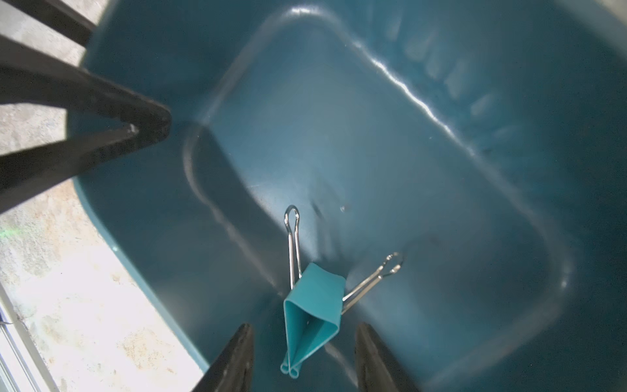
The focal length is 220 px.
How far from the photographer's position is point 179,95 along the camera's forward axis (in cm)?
13.0

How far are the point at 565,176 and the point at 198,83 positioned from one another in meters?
0.184

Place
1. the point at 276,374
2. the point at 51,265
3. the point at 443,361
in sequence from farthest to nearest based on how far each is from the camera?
the point at 51,265
the point at 443,361
the point at 276,374

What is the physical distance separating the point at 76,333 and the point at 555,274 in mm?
361

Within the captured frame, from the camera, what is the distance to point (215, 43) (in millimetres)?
124

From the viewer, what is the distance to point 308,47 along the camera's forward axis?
0.129m

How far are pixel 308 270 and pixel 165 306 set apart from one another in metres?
0.073

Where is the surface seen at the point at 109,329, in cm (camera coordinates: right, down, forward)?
(-17.2, 10.0, 19.4)

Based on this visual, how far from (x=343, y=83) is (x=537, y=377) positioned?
17.1cm

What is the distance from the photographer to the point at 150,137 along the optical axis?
0.352ft

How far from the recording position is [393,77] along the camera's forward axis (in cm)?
12.0

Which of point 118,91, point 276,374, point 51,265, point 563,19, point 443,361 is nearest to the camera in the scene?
point 563,19

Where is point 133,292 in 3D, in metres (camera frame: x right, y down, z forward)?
(-0.143, 0.066, 0.184)

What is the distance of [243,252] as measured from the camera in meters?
0.146

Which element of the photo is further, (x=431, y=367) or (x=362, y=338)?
(x=431, y=367)

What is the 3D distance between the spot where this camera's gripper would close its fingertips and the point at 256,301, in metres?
0.044

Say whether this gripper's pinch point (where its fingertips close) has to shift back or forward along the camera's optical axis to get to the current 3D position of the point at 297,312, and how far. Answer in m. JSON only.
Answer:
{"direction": "forward", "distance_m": 0.019}

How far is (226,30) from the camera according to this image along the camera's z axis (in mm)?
123

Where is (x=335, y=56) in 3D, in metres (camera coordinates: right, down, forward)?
(0.018, -0.081, 0.126)

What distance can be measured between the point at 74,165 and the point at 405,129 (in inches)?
6.36

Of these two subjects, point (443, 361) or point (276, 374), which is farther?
point (443, 361)

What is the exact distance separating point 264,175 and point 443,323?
13.5cm

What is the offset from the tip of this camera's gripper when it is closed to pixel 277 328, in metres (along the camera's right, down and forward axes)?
(-0.016, 0.014, 0.032)

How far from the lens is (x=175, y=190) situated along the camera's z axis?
13.9cm

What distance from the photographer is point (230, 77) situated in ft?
0.460

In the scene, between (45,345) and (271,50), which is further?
(45,345)

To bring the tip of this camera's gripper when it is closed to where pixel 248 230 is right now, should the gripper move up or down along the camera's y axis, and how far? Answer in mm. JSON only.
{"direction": "up", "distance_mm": 37}
